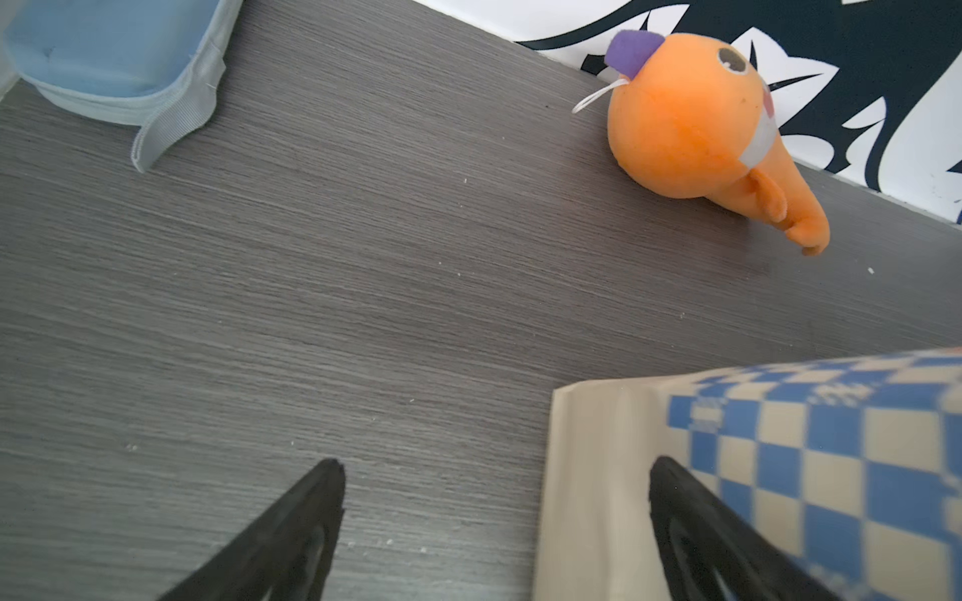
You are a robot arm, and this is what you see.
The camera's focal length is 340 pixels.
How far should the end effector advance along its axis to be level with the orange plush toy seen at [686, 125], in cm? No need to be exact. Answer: 18cm
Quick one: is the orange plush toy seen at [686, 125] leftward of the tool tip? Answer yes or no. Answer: no
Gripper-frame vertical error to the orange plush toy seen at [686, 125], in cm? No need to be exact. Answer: up 8cm
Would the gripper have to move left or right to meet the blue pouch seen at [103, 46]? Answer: left
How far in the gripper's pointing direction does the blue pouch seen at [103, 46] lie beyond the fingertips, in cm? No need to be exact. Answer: 16cm
